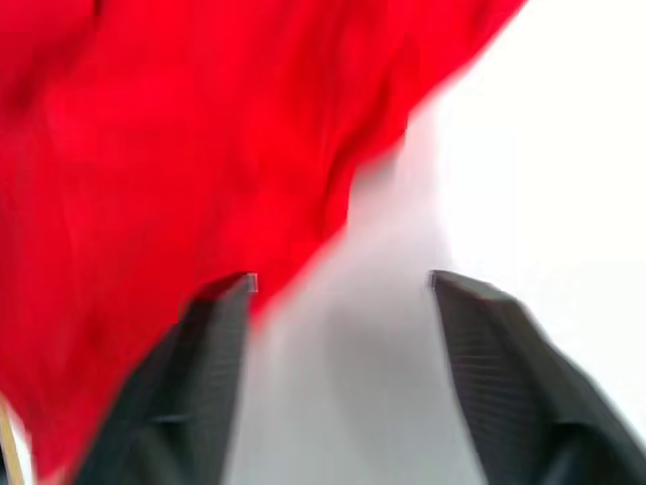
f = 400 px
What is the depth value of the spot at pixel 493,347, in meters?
0.070
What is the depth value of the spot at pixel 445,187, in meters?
0.116
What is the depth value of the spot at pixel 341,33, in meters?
0.119
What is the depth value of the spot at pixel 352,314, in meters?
0.115
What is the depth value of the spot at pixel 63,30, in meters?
0.152
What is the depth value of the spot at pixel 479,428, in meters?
0.075
